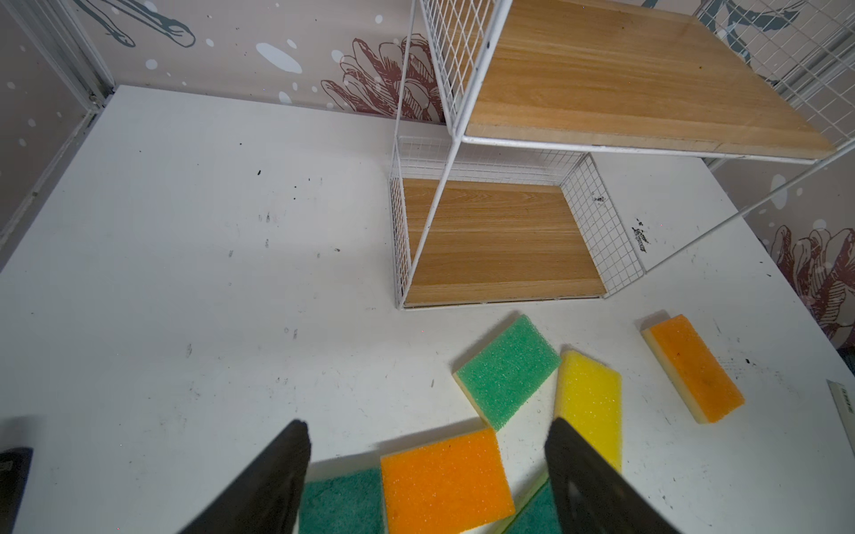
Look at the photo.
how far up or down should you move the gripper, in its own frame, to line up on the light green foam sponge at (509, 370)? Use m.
down 0.168 m
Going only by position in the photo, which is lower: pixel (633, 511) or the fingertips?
pixel (633, 511)
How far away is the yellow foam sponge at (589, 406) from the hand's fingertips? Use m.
0.323 m
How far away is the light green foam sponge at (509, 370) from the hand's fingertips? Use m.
0.271 m
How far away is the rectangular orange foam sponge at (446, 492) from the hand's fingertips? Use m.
0.236 m
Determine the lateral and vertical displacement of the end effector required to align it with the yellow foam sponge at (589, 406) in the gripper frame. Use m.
right 0.187 m, then down 0.202 m
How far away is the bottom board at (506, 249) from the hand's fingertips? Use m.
0.358 m
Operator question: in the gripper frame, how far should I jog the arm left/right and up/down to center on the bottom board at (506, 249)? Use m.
right 0.119 m, then down 0.091 m
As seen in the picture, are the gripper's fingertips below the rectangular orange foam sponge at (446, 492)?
no
